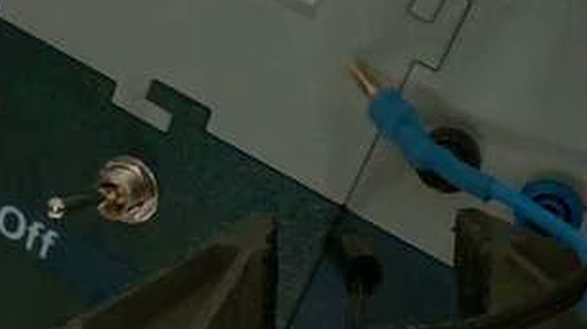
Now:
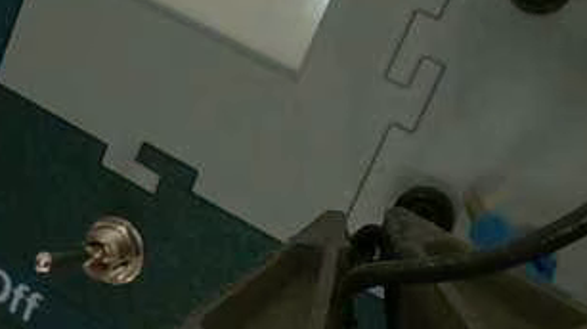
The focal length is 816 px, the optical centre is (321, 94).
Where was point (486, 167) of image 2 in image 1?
[513, 108]
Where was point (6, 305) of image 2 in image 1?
[22, 242]
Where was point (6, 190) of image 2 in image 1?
[15, 128]
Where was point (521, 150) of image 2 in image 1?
[552, 91]
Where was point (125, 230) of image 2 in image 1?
[138, 170]
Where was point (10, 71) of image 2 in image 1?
[10, 5]
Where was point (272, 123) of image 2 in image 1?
[288, 60]
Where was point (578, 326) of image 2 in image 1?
on the gripper
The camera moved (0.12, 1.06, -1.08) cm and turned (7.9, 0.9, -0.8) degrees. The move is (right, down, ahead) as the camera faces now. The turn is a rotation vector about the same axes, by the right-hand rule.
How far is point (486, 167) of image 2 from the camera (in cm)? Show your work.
Same point in image 1: (513, 108)
Lens distortion: small
With the camera's turn undone = (513, 108) rotated by (-7.9, -0.9, 0.8) degrees = (501, 224)
Parallax in y = 224 - 167 = 57 px
Pixels from centre = 224 - 94 = 130 px
Depth = (focal length × move down - pixels from centre × move ahead) / parallax = (816 × 1.06 - 130 × (-1.08)) / 57 = (864.96 - (-140.4)) / 57 = 1005.36 / 57 = 17.6 cm
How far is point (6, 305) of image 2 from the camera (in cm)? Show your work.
Same point in image 1: (22, 242)
Lens distortion: small
With the camera's turn undone = (22, 242) rotated by (-7.9, -0.9, 0.8) degrees = (-6, 359)
Parallax in y = 359 - 305 = 54 px
Pixels from centre = 359 - 94 = 265 px
Depth = (focal length × move down - pixels from centre × move ahead) / parallax = (816 × 1.06 - 265 × (-1.08)) / 54 = (864.96 - (-286.2)) / 54 = 1151.16 / 54 = 21.3 cm
